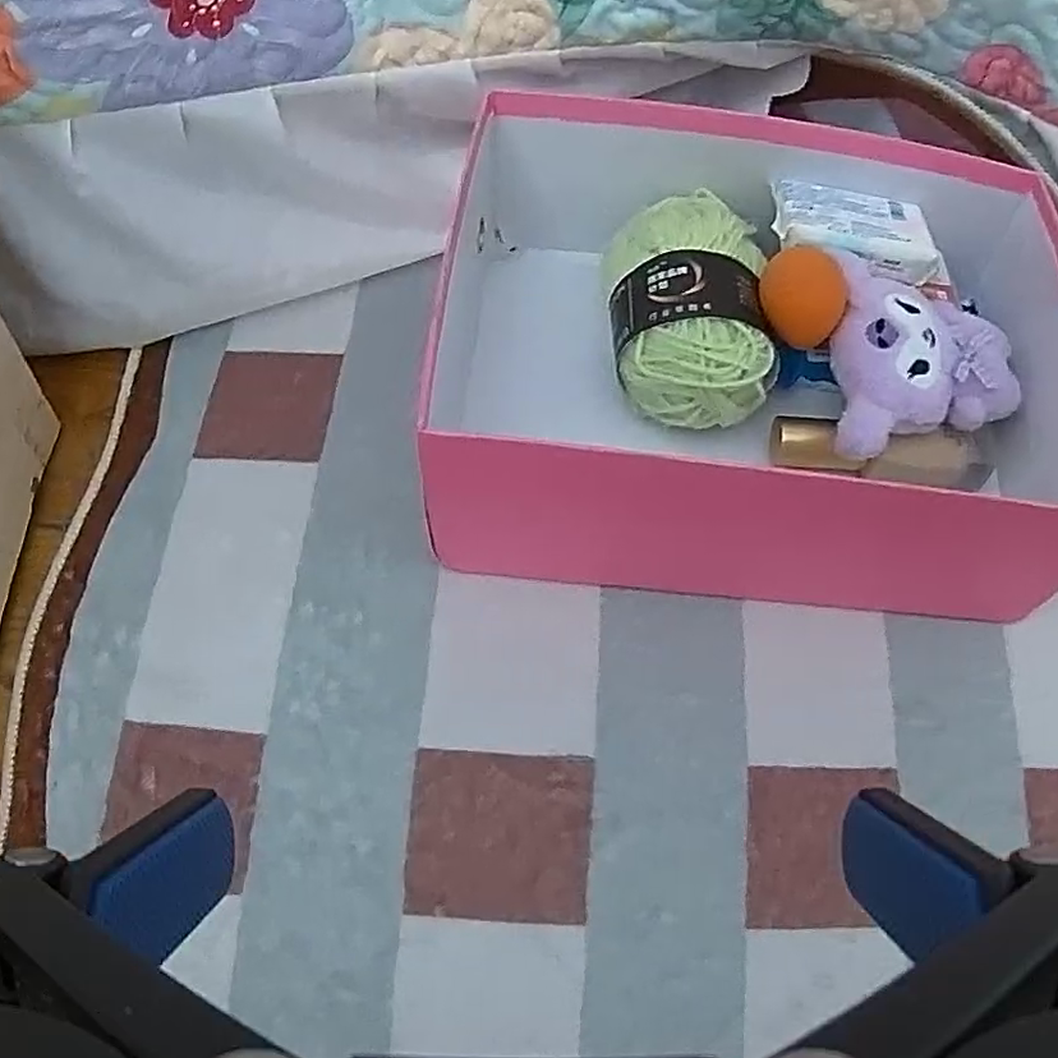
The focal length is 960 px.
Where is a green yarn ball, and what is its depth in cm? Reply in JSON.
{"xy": [686, 326], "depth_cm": 39.5}
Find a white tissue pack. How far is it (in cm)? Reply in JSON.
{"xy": [855, 224], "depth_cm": 42.1}
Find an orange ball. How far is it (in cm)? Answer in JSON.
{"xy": [804, 290], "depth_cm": 39.3}
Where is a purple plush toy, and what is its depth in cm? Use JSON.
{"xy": [916, 364], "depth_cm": 39.1}
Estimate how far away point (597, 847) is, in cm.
36.4
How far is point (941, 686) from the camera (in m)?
0.400
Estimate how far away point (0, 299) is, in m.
0.432
